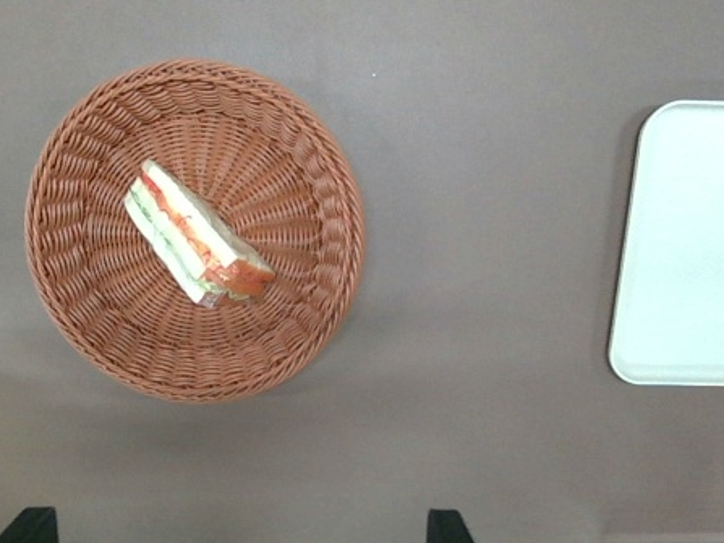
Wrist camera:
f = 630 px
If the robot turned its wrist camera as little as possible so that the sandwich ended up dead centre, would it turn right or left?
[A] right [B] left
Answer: B
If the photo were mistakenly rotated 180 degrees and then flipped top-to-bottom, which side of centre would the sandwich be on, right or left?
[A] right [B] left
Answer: A
